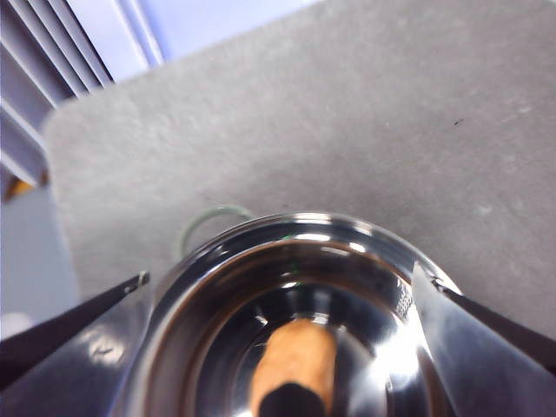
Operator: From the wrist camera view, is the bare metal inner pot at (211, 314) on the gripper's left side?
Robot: Yep
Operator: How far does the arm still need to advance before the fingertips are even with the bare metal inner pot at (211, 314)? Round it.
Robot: 14 centimetres
